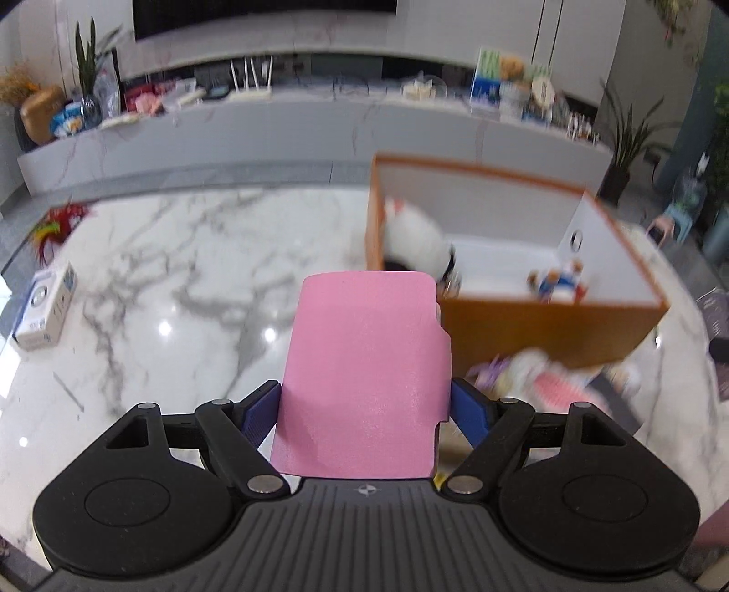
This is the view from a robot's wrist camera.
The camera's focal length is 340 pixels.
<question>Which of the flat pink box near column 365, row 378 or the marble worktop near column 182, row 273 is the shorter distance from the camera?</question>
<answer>The flat pink box</answer>
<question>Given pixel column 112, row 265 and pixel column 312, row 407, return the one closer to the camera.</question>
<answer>Pixel column 312, row 407</answer>
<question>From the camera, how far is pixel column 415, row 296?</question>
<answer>Approximately 146 mm</answer>
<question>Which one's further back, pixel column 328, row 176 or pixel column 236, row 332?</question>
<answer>Pixel column 328, row 176</answer>
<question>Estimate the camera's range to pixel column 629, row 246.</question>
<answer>Approximately 295 mm</answer>
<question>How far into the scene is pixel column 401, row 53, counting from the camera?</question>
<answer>Approximately 1236 mm</answer>
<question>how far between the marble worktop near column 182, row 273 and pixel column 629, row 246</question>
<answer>Approximately 529 mm</answer>
